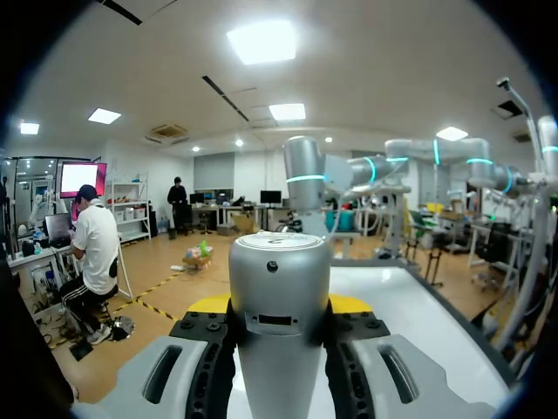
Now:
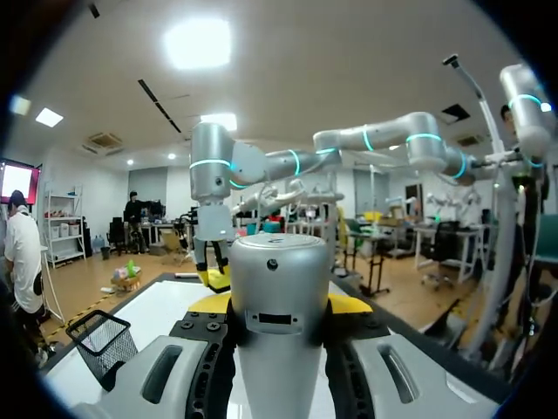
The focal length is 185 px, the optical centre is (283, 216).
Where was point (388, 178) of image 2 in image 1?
[450, 170]
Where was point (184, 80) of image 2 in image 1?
[250, 75]
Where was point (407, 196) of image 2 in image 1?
[467, 190]
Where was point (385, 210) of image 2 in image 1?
[447, 203]
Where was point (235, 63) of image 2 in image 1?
[303, 60]
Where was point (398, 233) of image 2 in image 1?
[457, 228]
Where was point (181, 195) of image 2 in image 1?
[250, 178]
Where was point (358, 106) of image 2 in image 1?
[421, 98]
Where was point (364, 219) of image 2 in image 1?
[427, 210]
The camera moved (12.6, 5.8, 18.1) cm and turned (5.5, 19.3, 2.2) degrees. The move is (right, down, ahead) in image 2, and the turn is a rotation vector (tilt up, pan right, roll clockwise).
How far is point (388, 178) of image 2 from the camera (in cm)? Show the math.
In image 1: (450, 170)
Lens distortion: too large to triangulate
Estimated depth ≈ 466.6 cm
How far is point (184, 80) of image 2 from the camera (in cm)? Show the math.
In image 1: (250, 75)
Lens distortion: too large to triangulate
Estimated depth ≈ 157.5 cm
